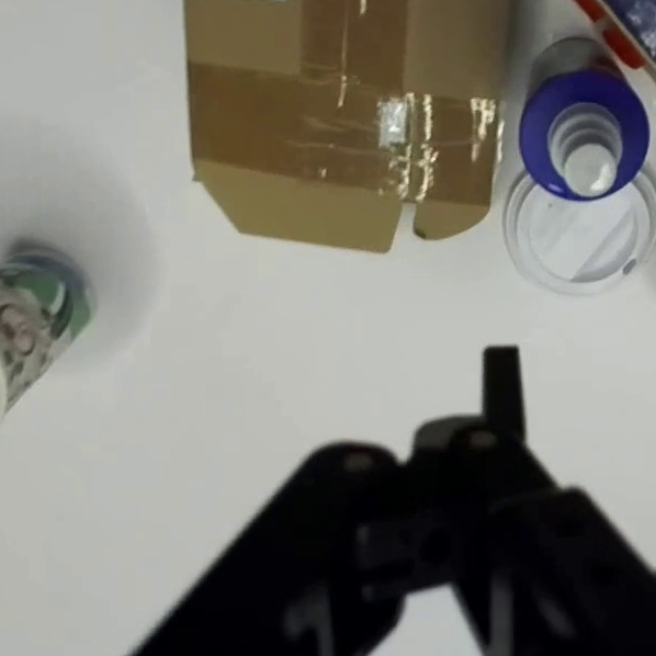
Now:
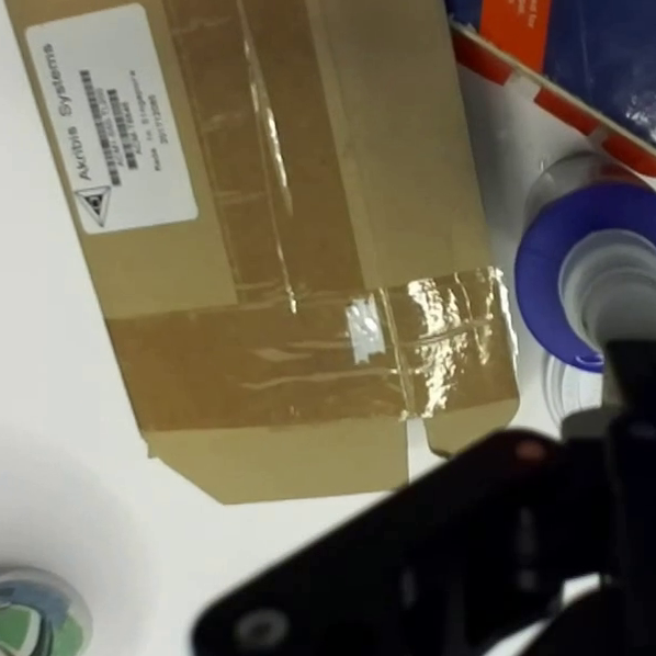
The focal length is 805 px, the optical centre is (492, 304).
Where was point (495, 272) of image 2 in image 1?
[497, 105]
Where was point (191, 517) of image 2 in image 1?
[201, 242]
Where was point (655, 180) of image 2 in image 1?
[632, 72]
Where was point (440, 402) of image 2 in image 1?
[431, 192]
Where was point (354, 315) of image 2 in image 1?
[388, 109]
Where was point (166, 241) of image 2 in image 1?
[255, 12]
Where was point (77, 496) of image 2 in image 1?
[111, 202]
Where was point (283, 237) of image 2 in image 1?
[349, 34]
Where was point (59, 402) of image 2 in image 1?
[115, 121]
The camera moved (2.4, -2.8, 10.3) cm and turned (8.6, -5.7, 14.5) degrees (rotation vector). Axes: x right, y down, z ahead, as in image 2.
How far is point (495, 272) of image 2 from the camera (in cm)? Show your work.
Same point in image 1: (497, 105)
Lens distortion: small
Without the rotation = (497, 105) rotated by (-8.6, 5.7, -14.5) degrees = (542, 223)
Shift in y = 223 - 272 = -49 px
Pixels from centre = 223 - 304 = -81 px
Depth = (focal length * move down - pixels from centre * move ahead) / shift = (805 * (-2.8) - (-81) * 10.3) / (-49) = (-2254 - (-834.3)) / (-49) = -1419.7 / (-49) = 29.0 cm
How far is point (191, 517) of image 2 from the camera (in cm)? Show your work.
Same point in image 1: (201, 242)
Lens distortion: small
Without the rotation = (201, 242) rotated by (-8.6, 5.7, -14.5) degrees = (296, 425)
Shift in x = 296 - 191 = 105 px
Pixels from centre = 296 - 492 = -196 px
Depth = (focal length * move right - pixels from centre * move ahead) / shift = (805 * 2.4 - (-196) * 10.3) / 105 = (1932 - (-2018.8)) / 105 = 3950.8 / 105 = 37.6 cm
